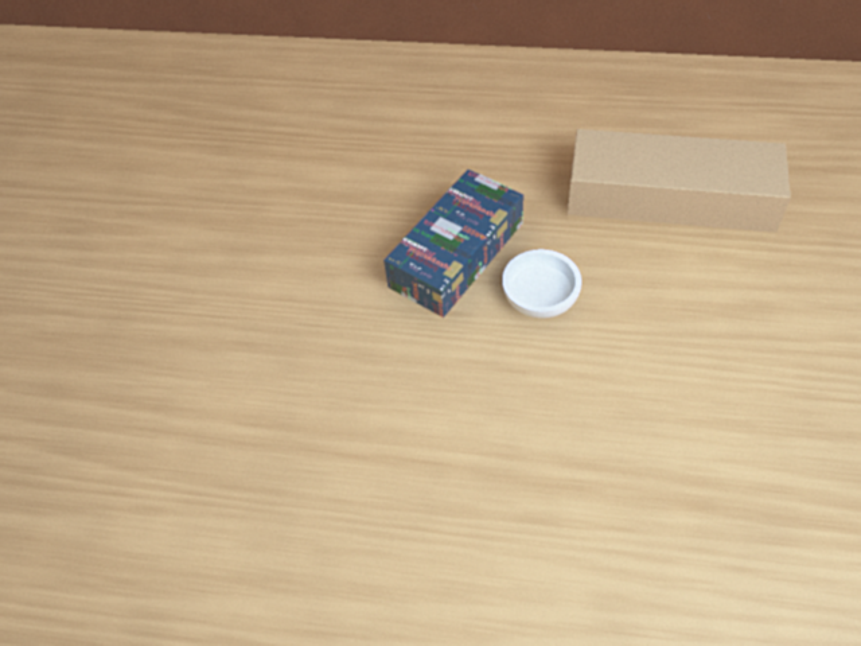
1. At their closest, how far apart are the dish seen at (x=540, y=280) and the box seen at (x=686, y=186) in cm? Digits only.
5.0
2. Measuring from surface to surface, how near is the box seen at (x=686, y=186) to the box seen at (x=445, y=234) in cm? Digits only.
3.6
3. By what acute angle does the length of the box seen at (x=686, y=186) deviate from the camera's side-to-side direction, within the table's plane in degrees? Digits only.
10
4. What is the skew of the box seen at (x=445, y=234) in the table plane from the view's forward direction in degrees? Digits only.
40
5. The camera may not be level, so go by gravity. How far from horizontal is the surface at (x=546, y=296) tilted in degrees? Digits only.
0
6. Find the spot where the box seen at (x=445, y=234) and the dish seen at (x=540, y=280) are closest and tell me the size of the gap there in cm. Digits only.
1.8
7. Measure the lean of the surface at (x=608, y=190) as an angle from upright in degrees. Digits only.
1
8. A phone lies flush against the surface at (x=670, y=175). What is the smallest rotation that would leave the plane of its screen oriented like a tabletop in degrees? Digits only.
0
